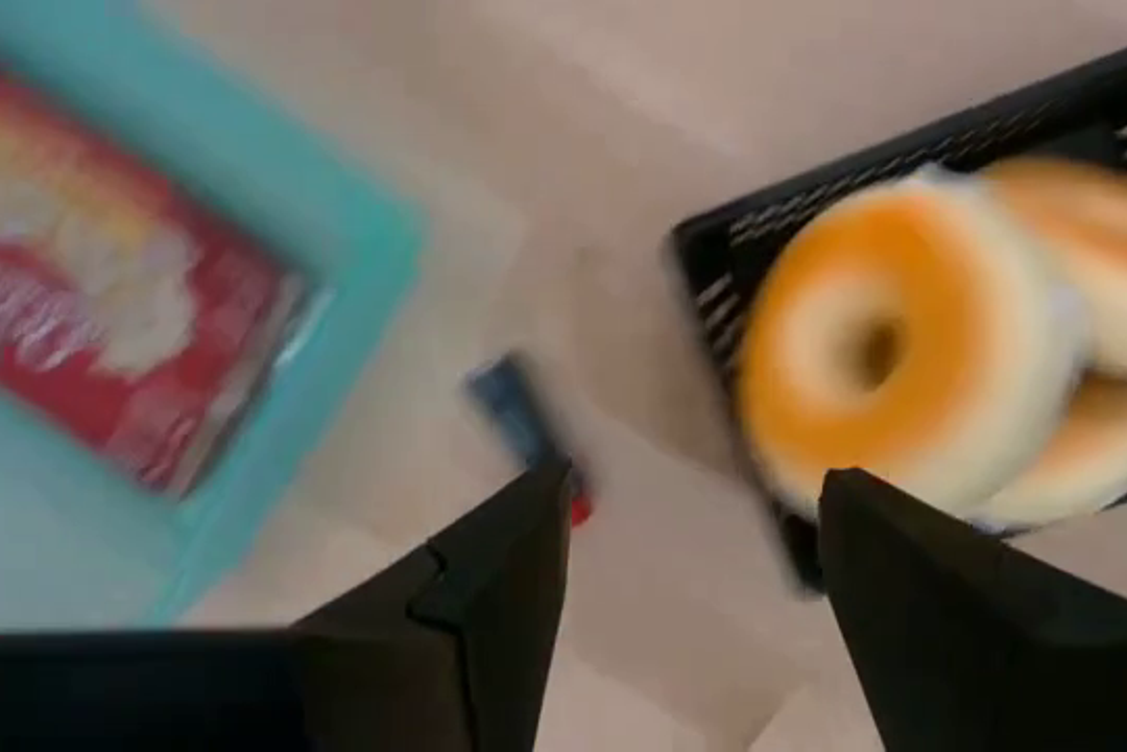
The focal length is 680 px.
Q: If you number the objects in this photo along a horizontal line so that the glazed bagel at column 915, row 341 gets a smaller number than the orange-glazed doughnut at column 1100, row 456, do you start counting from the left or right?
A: Left.
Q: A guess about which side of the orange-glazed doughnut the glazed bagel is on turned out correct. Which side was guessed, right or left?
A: Left.
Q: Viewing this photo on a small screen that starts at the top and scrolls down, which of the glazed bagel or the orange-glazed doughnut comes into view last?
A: The orange-glazed doughnut.
